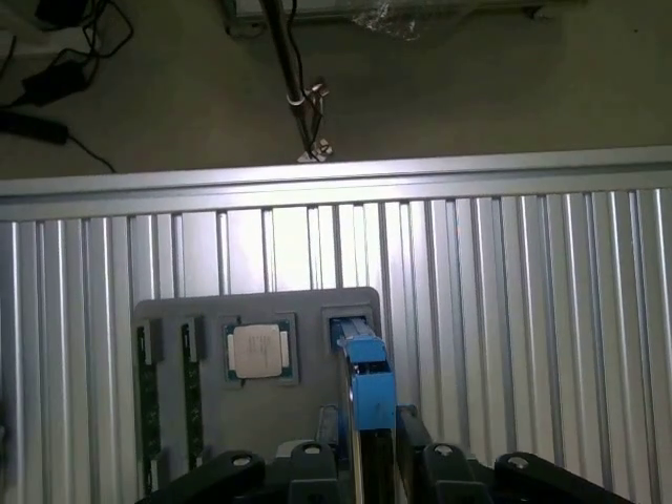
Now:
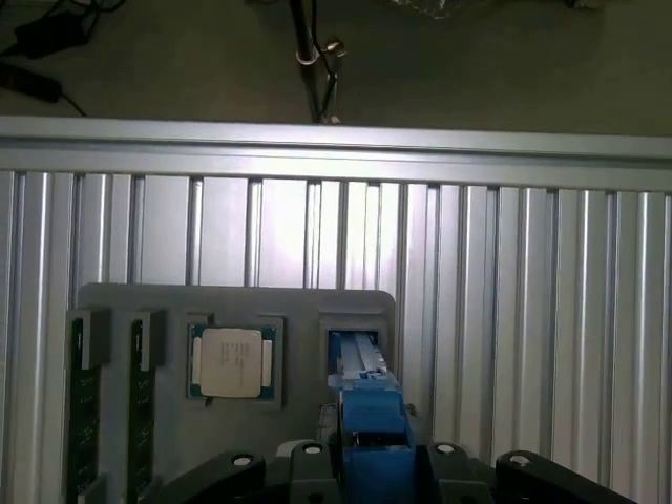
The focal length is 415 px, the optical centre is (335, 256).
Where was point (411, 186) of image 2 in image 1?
[386, 204]
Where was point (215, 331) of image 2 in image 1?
[243, 328]
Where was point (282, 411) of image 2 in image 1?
[302, 386]
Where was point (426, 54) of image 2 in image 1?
[403, 72]
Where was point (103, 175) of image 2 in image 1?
[149, 216]
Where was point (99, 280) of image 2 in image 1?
[152, 297]
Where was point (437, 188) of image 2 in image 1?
[407, 204]
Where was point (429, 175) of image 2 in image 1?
[402, 195]
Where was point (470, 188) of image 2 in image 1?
[434, 201]
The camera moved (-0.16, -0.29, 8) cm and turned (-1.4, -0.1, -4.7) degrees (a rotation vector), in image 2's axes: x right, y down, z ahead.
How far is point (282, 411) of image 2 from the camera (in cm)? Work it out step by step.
In image 1: (302, 386)
Lens distortion: small
Corrected for the turn = (302, 386) rotated by (1.4, 0.1, 4.7) degrees = (293, 372)
Disparity in y = 372 - 411 = -39 px
Pixels from centre = 372 - 256 = 116 px
Depth = (focal length * move down - pixels from centre * move ahead) / disparity = (415 * (-0.29) - 116 * 8) / (-39) = (-120.35 - 928) / (-39) = -1048.35 / (-39) = 26.9 cm
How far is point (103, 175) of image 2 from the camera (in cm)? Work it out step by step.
In image 1: (149, 216)
Lens distortion: small
Corrected for the turn = (149, 216) rotated by (1.4, 0.1, 4.7) degrees = (154, 191)
Disparity in x = 154 - 103 = 51 px
Pixels from centre = 154 - 335 = -181 px
Depth = (focal length * move right - pixels from centre * move ahead) / disparity = (415 * (-0.16) - (-181) * 8) / 51 = (-66.4 - (-1448)) / 51 = 1381.6 / 51 = 27.1 cm
